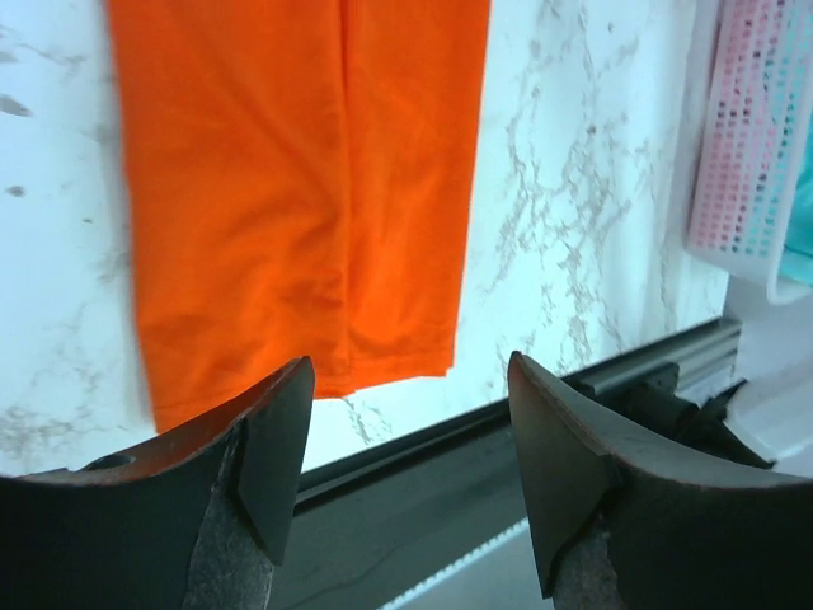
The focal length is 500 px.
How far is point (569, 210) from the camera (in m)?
0.434
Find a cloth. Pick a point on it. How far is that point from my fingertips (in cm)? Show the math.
Where the fingertips would meet: pixel (407, 369), depth ≈ 14.9 cm
Cloth: pixel (300, 132), depth ≈ 26.1 cm
Ahead = object depth - fingertip depth = 26.1 - 14.9 = 11.2 cm
Right of the fingertips ≈ -5.8 cm
Down from the fingertips ≈ -11.0 cm
Distance = sqrt(ahead^2 + right^2 + down^2) = sqrt(11.2^2 + (-5.8)^2 + (-11.0)^2) = 16.7 cm
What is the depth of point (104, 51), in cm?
21.4
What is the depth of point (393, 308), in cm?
33.2
